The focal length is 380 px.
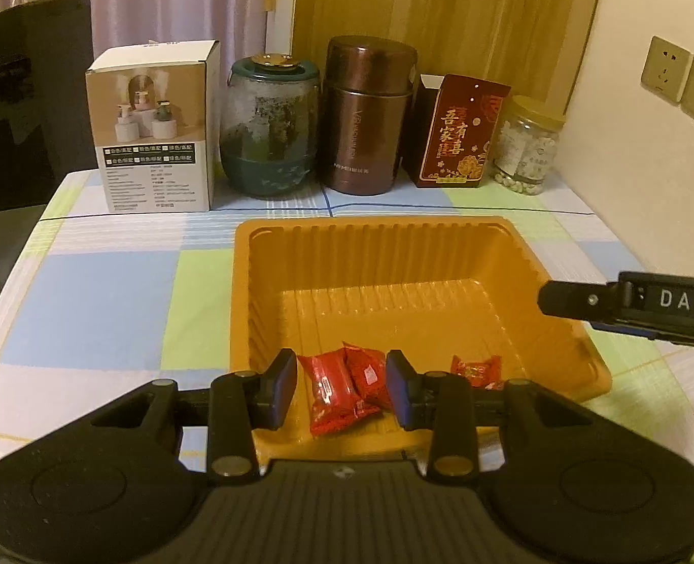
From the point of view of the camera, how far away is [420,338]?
0.332 m

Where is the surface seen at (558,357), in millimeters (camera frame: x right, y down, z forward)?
(180, 66, 282)

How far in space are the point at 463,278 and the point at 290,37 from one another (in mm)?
372

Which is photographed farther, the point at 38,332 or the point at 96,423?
the point at 38,332

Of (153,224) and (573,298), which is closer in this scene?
(573,298)

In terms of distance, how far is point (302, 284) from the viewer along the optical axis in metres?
0.354

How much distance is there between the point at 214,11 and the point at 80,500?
132.3cm

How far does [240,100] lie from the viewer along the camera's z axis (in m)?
0.369

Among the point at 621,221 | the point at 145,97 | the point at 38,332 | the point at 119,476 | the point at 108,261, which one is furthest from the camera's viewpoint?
the point at 621,221

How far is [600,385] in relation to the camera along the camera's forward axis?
231mm

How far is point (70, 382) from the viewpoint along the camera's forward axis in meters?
0.242

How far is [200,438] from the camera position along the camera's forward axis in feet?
0.774

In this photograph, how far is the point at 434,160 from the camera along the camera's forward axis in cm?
49.0

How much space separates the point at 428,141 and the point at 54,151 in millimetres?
611

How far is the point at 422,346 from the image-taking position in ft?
1.066

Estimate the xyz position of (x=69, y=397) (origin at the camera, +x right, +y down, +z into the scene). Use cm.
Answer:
(-22.1, 9.5, 23.2)

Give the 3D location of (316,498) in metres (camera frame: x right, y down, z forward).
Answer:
(-0.005, 0.035, 0.054)

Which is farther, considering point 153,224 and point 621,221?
point 621,221

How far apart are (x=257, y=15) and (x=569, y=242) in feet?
3.689

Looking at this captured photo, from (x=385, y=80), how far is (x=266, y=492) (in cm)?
43.4

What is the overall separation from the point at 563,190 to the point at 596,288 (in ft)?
1.768

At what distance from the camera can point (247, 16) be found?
38.23 inches

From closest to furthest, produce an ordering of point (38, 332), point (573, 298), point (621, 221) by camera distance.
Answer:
point (573, 298)
point (38, 332)
point (621, 221)
